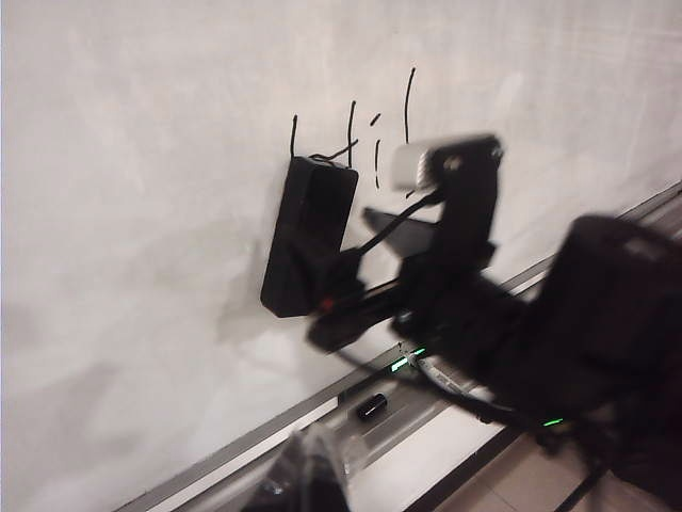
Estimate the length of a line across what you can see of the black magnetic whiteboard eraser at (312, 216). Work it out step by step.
Real size ≈ 12.5 cm
Opposite edges: (287, 316), (326, 162)
Size in the image = √((326 − 287)² + (316 − 162)²) = 159 px
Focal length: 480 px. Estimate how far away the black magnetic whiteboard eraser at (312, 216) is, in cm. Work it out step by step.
Distance = focal length × real size ÷ size in the image = 480 × 12.5 ÷ 159 = 37.7 cm
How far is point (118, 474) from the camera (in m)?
0.383
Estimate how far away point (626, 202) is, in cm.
75.3
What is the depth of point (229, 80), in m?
0.303
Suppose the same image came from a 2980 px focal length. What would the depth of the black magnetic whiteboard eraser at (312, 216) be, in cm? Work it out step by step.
Distance = focal length × real size ÷ size in the image = 2980 × 12.5 ÷ 159 = 234.3 cm
